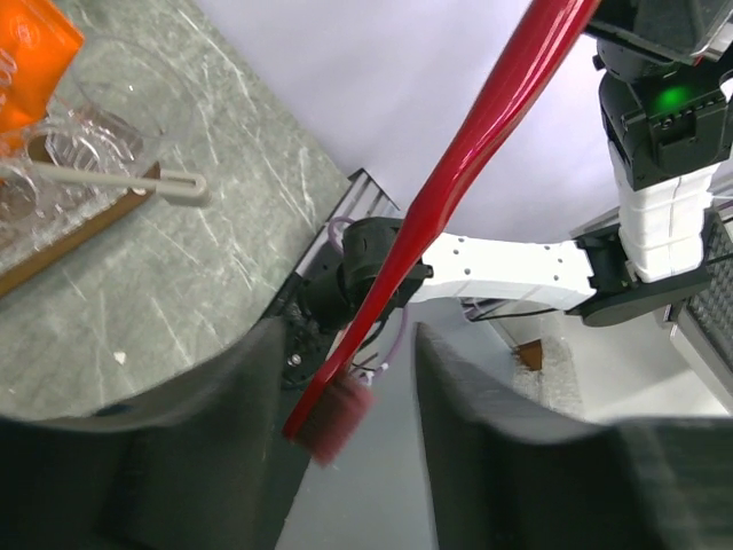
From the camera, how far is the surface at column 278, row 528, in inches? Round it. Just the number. 14
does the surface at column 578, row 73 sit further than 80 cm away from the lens no
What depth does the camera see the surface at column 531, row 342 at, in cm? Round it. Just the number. 84
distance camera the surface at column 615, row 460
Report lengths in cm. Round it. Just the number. 4
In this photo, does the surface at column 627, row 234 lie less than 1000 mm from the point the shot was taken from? yes
